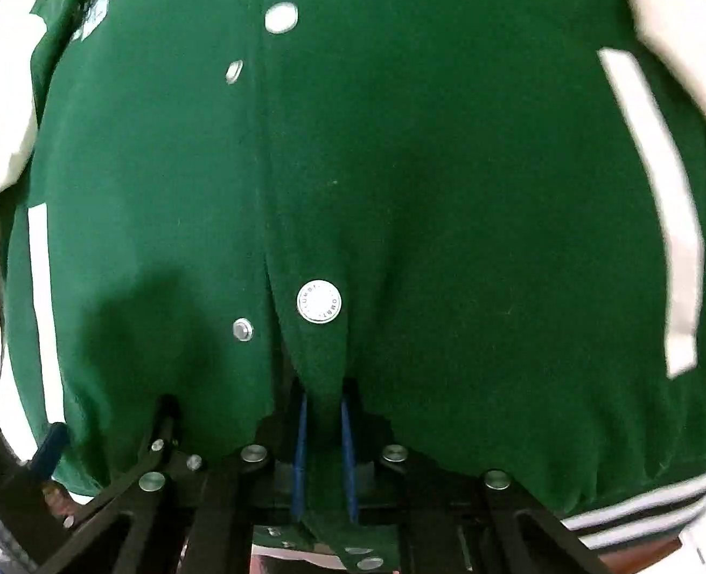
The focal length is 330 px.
Input: What's the camera's distance to the surface at x=416, y=264?
Output: Approx. 9.8cm.
Input: Estimate the camera's range to the surface at x=140, y=94.
Output: Approx. 9.9cm.
Input: Tell me how far into the scene the surface at x=320, y=33 sits, measured from the camera.
Output: Approx. 9.0cm.
Input: What is the depth value of the surface at x=134, y=244?
Output: Approx. 10.6cm.
Input: Can you tell how far the surface at x=225, y=420 is from the camera?
Output: Approx. 10.8cm.
Input: Determine the distance from the surface at x=193, y=53 to the surface at x=566, y=461.
Output: Approx. 22.5cm.
Input: distance camera the surface at x=566, y=461
Output: Approx. 10.2cm.
